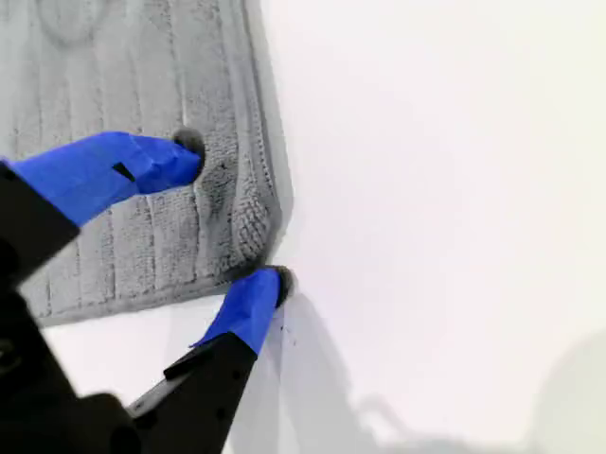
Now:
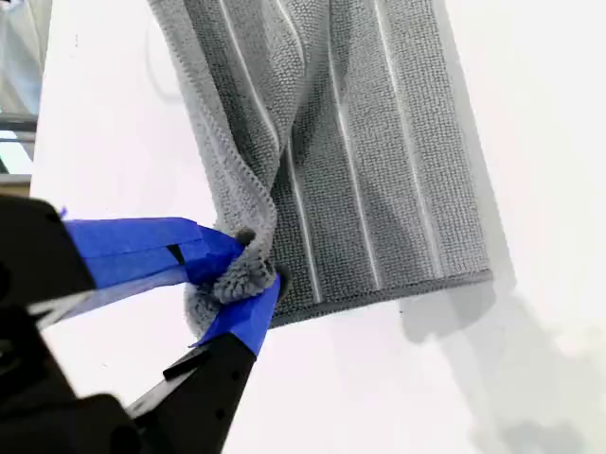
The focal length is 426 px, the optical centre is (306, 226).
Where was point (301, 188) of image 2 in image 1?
out of view
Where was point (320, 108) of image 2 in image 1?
out of view
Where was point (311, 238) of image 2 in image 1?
out of view
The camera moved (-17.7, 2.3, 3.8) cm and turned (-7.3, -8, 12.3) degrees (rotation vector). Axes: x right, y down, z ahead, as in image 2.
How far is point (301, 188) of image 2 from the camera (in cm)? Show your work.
Match in image 1: out of view, so can't triangulate
Depth ≈ 16.1 cm
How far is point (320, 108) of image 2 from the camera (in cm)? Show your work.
Match in image 1: out of view, so can't triangulate
Depth ≈ 16.2 cm
